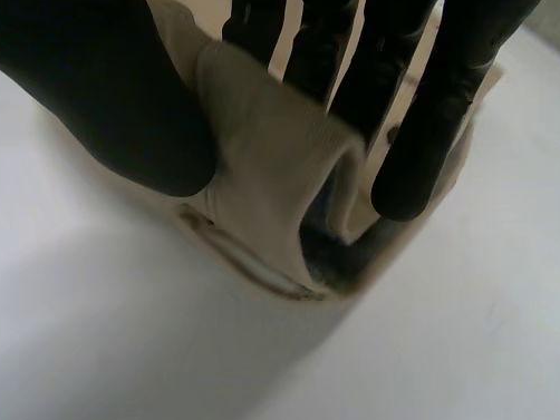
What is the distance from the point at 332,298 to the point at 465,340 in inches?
2.55

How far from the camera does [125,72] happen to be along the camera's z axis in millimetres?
65

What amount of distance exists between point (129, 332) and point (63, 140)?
0.295 feet

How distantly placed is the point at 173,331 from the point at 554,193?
0.302 metres

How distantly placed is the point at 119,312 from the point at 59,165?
6.9 cm

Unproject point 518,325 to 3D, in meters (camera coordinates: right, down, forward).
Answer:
(0.115, 0.056, 0.215)

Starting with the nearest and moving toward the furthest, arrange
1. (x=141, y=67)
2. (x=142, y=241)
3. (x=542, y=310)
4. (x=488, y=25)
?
(x=141, y=67), (x=488, y=25), (x=142, y=241), (x=542, y=310)

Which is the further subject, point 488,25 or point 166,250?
point 166,250

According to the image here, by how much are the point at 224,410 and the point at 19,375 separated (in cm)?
6.0

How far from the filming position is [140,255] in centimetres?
15.9

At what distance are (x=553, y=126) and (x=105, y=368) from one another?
0.443m

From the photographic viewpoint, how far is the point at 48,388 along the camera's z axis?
0.394ft

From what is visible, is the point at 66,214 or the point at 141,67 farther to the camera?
the point at 66,214

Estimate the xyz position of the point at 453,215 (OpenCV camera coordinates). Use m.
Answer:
(0.099, 0.003, 0.255)

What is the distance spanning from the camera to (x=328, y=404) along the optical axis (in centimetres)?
15.0

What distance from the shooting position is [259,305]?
16.5 cm

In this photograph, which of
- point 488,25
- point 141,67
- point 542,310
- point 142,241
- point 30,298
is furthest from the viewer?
point 542,310

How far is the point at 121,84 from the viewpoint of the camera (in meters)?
0.066

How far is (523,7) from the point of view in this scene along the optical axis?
0.318 ft

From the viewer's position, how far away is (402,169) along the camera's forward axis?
11.7 cm

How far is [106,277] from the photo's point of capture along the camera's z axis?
149 mm

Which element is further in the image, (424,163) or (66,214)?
(66,214)

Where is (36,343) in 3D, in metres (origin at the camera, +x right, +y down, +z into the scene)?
(-0.072, 0.040, 0.127)
